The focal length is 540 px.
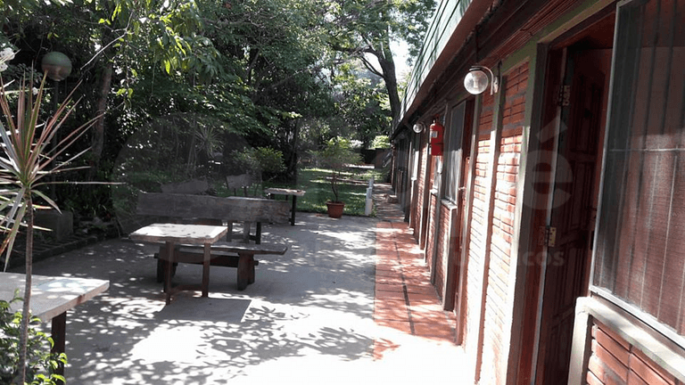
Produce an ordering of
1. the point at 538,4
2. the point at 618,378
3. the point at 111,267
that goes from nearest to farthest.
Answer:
the point at 618,378, the point at 538,4, the point at 111,267

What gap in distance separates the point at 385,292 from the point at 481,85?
10.4 feet

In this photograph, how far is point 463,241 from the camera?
4.84m

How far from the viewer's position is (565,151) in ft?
10.2

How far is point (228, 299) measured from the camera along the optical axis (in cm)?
575

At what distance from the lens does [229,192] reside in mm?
16172

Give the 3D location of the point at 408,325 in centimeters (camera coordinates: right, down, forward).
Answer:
(64, 128, 519)

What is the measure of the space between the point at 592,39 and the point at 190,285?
14.7 ft

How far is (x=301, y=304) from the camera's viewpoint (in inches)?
225

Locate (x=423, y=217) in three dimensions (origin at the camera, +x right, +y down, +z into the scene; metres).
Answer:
(1.39, 0.42, 9.35)

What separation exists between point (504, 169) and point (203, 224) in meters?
4.63

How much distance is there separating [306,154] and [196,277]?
17773mm

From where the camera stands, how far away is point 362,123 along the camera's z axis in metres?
29.3

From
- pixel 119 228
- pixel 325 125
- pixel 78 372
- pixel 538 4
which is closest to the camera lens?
pixel 538 4

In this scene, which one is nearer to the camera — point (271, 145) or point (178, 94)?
point (178, 94)

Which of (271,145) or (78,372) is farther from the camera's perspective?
(271,145)

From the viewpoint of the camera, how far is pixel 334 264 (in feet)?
26.1

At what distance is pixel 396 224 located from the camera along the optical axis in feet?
42.7

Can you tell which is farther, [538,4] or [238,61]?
[238,61]

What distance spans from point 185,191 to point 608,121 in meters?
7.51

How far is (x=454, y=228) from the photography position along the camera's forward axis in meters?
5.71

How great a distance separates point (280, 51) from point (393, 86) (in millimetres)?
10357

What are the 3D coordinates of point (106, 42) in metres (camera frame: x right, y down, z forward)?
(-3.58, -2.28, 8.23)
